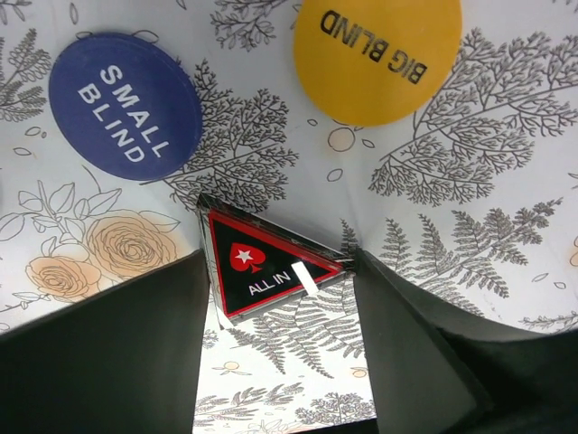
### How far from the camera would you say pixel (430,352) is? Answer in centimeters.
7.2 cm.

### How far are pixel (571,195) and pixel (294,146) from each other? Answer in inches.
4.2 in.

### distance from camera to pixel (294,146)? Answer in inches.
4.9 in.

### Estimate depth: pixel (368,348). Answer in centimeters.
12.4 cm.

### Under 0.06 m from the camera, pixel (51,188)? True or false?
False.

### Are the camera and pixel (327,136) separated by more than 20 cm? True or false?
False.

